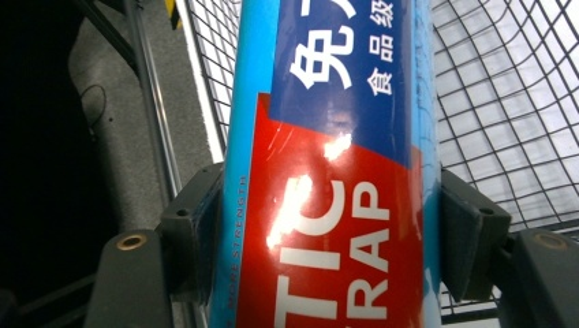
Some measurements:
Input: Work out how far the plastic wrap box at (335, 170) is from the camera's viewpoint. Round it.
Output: 0.06 metres
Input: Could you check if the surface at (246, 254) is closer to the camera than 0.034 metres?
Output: no
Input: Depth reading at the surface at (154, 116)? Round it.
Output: 0.98 metres
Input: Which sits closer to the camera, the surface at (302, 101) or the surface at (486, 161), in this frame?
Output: the surface at (302, 101)
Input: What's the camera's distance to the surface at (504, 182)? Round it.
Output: 0.15 metres
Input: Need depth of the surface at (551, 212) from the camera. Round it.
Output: 0.14 metres
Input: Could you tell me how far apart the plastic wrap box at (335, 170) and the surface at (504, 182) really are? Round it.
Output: 0.14 metres
